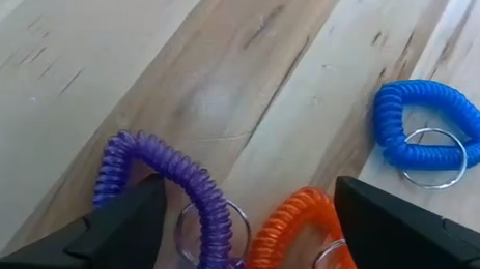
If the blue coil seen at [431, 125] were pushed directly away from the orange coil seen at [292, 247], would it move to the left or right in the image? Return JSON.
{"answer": "right"}
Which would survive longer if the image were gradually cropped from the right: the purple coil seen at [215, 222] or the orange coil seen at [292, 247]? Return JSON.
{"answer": "the purple coil"}
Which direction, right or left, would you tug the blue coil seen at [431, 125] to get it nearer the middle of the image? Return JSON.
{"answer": "left"}
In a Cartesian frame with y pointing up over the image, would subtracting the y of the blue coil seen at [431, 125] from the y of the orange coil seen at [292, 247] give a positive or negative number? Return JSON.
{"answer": "negative"}
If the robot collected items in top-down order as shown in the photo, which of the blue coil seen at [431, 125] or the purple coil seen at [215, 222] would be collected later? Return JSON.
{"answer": "the purple coil"}
